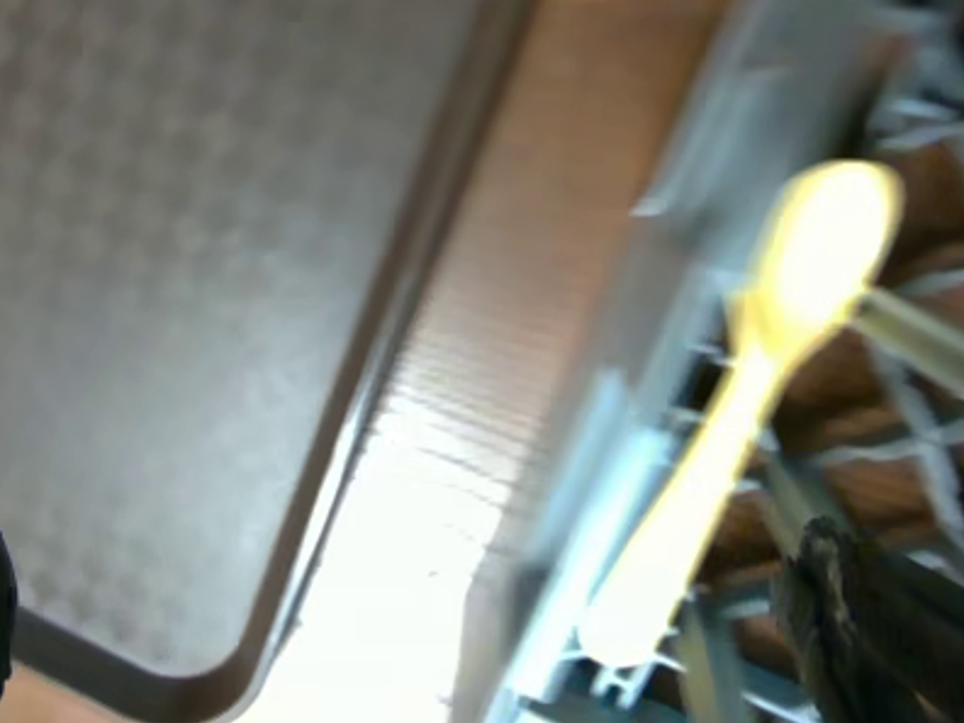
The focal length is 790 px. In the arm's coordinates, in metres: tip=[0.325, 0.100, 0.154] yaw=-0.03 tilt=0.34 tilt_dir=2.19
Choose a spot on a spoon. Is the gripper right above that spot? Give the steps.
Spoon: at (841, 203)
Spot straight below the gripper: (498, 332)
Gap right in the image ≈ 0.086 m
Gap up in the image ≈ 0.044 m
Image right, in the arm's axes = (cos(yaw), sin(yaw)) = (cos(-0.03), sin(-0.03)) = (1.000, -0.030)
Image up, in the arm's axes = (-sin(yaw), cos(yaw)) = (0.030, 1.000)
Move = gap right × image right + gap up × image up = 0.086 × (1.000, -0.030) + 0.044 × (0.030, 1.000) = (0.087, 0.041) m
Target = tip + move = (0.325, 0.100) + (0.087, 0.041) = (0.412, 0.141) m
Distance to move = √(0.087² + 0.041²) = 0.096 m
Lined up (within 0.02 m)? 0.096 ≥ 0.02, so no
